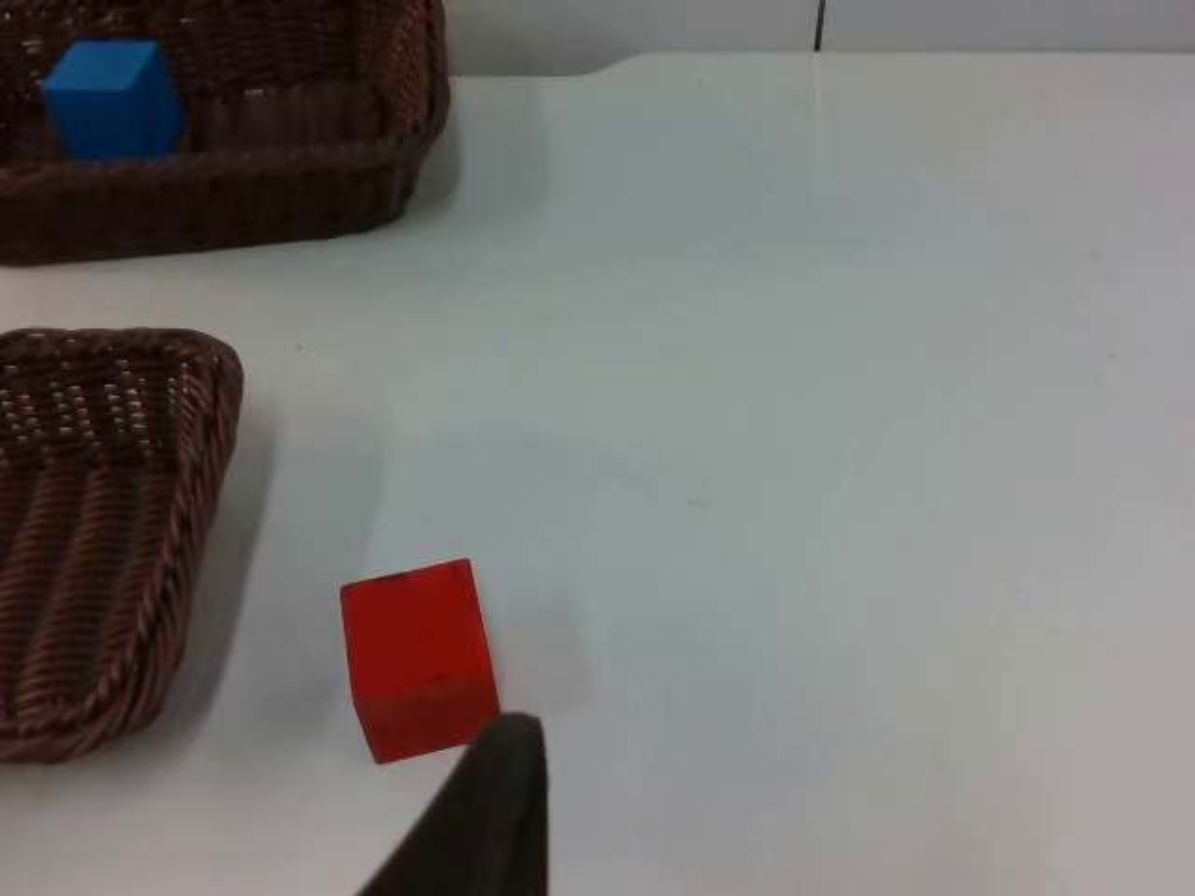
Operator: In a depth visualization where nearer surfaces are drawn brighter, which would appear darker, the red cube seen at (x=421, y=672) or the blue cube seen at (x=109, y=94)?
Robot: the blue cube
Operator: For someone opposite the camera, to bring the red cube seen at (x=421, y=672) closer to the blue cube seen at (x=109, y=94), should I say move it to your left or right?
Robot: right
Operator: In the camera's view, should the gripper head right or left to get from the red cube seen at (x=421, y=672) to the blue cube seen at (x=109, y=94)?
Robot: left
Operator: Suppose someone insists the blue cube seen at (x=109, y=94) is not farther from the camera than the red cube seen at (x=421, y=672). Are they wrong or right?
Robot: wrong
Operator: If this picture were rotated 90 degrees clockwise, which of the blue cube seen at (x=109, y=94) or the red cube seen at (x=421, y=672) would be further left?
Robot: the red cube
